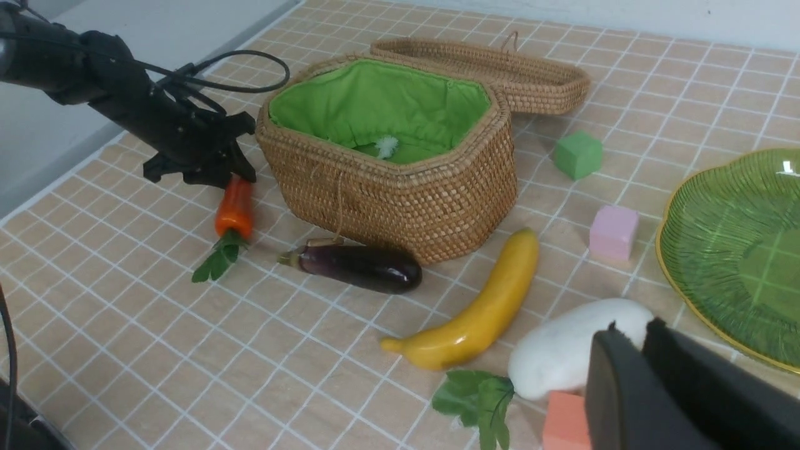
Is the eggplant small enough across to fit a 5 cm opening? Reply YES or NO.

YES

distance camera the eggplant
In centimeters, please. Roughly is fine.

roughly 55 cm

